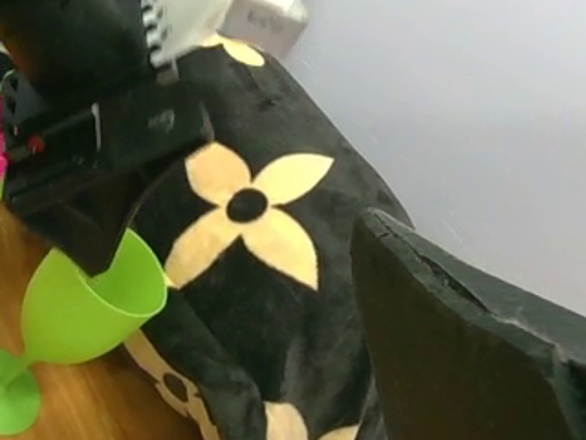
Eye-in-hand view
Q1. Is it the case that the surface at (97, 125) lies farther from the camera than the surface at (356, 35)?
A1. no

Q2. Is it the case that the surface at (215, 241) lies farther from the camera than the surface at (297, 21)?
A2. yes

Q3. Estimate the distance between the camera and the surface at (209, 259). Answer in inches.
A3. 22 in

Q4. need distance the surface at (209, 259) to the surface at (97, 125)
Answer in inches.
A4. 10 in

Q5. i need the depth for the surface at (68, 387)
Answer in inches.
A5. 24 in

